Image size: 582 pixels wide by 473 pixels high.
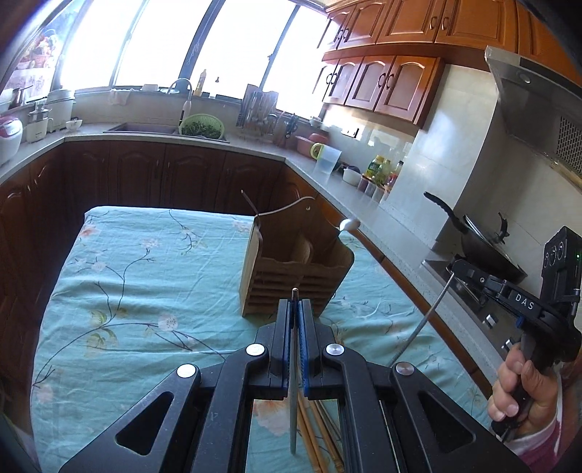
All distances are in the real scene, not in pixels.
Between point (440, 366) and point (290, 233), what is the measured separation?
1.460ft

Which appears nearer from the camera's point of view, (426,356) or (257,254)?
(257,254)

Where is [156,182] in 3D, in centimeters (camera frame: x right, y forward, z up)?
(-82.9, 112.9, 39.9)

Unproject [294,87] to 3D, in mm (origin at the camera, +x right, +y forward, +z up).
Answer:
(6, 1710, 1517)

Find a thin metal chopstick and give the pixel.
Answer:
(293, 382)

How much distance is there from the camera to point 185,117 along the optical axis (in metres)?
1.294

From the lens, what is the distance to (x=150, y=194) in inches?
45.26

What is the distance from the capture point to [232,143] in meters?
1.263

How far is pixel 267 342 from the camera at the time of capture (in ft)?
0.284

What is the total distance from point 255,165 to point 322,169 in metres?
0.439

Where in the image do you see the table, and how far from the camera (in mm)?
[146, 291], 316 mm

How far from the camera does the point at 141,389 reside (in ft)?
0.628

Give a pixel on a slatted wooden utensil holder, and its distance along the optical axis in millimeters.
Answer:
[291,277], 336 millimeters

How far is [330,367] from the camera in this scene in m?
0.073

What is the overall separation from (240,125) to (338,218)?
1287 mm

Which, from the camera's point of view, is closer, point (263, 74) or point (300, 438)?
point (300, 438)

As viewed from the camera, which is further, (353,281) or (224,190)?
(224,190)

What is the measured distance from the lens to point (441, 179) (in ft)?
2.728

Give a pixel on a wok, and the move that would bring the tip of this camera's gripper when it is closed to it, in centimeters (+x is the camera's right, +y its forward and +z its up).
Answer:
(484, 247), offset (62.8, 41.4, 3.8)

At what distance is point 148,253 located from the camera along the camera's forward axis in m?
0.386

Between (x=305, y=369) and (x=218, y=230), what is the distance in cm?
51.1
